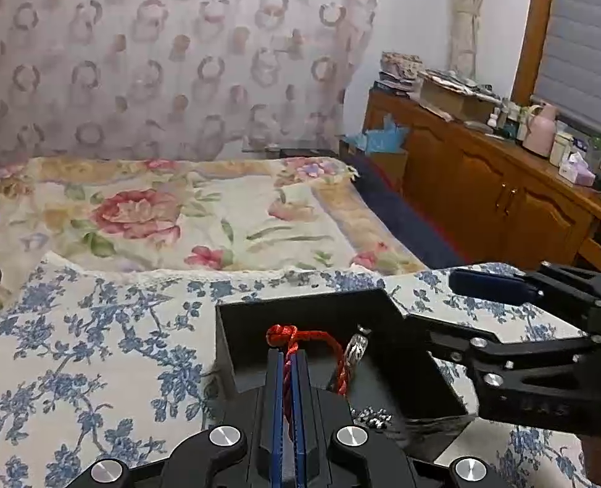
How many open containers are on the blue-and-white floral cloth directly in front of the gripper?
There is one open container on the cloth.
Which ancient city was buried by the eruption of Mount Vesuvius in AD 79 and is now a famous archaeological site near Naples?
Pompeii was buried by the eruption of Mount Vesuvius in AD 79.
how far away is the spot at pixel [460, 195] from the camera in this shot
approx. 5.3 feet
For this image, determine the depth of the spot at pixel [250, 210].
approx. 3.6 feet
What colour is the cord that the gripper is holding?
The cord is red.
I'd like to know how much farther the spot at pixel [294, 2] is than the tray at [300, 306] from where the camera is.
approx. 4.8 feet
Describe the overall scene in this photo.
A robot gripper is working over an open box on a floral-patterned cloth, with another robotic arm reaching in from the right. Behind it are a flower-print bedspread and a patterned curtain. A wooden cabinet cluttered with household items stands along the right wall.
In this picture, how far from the camera is the spot at pixel [421, 94]?
approx. 6.0 feet
